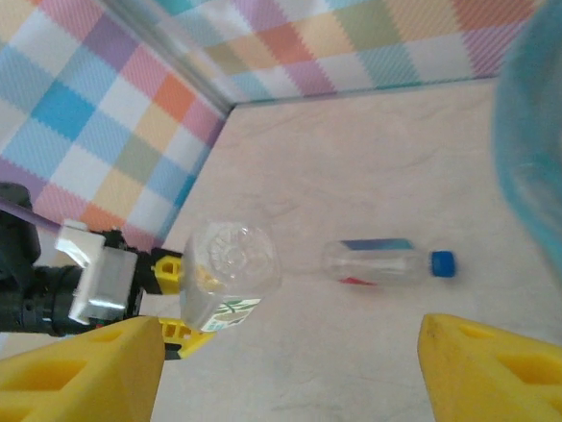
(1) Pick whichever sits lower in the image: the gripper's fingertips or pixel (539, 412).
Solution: pixel (539, 412)
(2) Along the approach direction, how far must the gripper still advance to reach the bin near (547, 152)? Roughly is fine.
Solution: ~11 cm
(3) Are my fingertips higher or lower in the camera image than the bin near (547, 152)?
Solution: lower
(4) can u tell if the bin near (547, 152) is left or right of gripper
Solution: right
